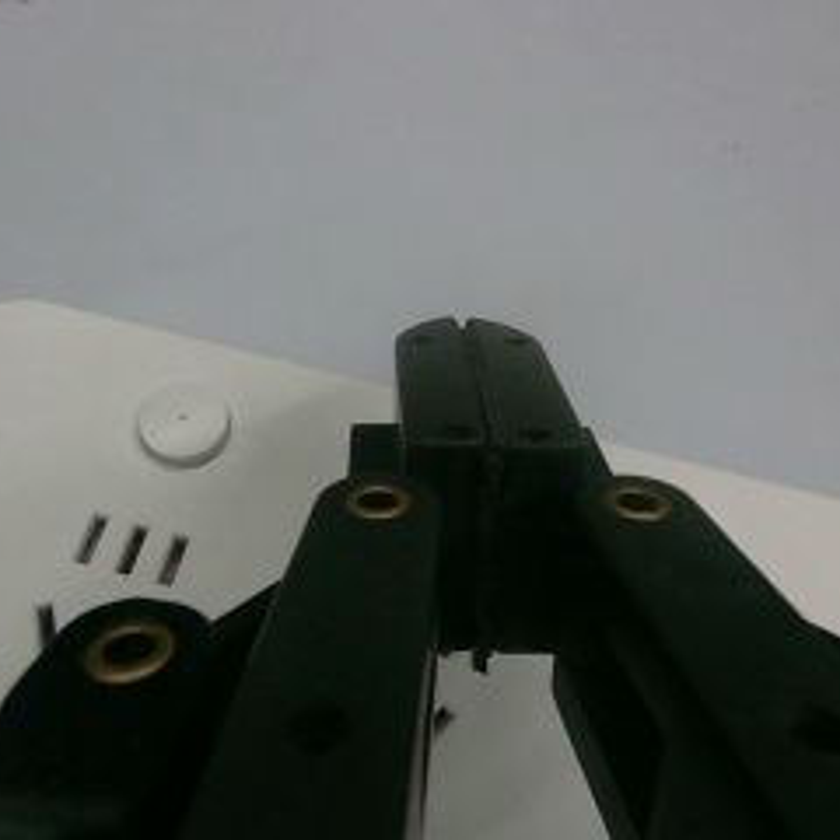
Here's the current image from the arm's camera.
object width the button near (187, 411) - 0.014 m
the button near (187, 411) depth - 0.124 m
